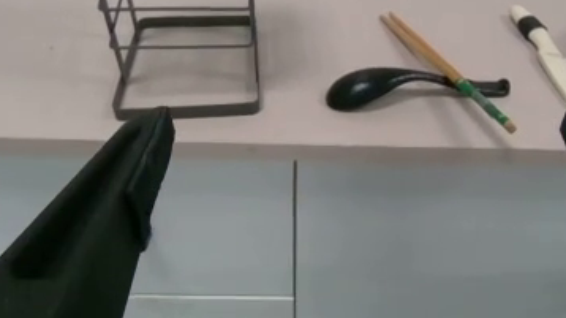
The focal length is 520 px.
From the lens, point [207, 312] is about 59 centimetres away.
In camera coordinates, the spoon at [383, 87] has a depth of 42 centimetres.
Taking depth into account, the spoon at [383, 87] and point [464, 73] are 10 centimetres apart.
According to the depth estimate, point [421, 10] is 57 centimetres from the camera.
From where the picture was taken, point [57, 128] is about 42 centimetres away.
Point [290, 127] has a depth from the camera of 41 centimetres.
